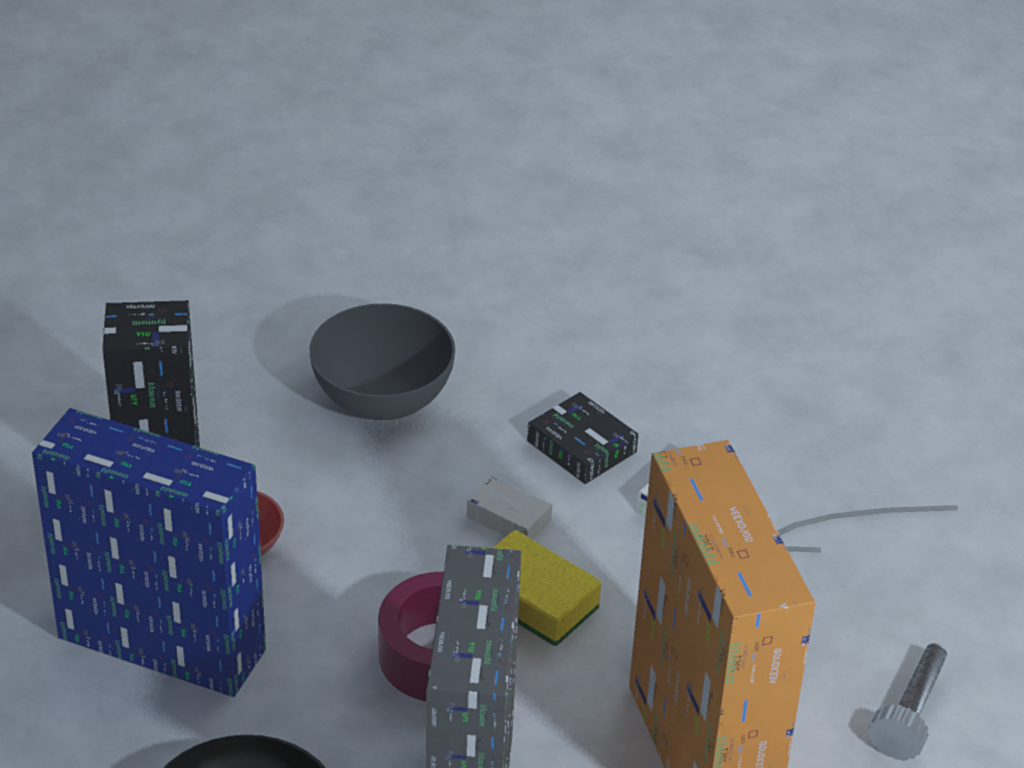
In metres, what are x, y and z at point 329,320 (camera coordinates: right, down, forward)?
(-0.180, -0.063, 2.254)

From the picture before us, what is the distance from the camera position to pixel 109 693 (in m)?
1.961

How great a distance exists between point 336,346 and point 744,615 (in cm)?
71.8

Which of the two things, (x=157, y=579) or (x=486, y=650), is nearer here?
(x=486, y=650)

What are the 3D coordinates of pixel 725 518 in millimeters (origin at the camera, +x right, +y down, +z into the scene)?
(163, 103, 1750)

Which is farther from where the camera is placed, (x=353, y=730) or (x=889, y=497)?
(x=889, y=497)

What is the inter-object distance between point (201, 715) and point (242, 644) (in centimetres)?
7.0

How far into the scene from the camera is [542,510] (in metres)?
2.116

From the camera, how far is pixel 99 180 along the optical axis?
8.275ft

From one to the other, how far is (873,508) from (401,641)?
0.496 metres

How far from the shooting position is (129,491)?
6.050ft

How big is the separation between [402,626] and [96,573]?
0.270 meters

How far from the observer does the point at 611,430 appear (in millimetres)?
2198

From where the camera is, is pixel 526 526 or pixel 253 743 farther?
pixel 526 526

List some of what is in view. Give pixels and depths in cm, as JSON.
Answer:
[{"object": "box", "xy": [582, 437], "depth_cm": 218.9}]

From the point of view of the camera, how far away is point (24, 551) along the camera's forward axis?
2086 millimetres

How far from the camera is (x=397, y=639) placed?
195.4 centimetres

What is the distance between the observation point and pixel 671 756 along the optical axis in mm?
1890
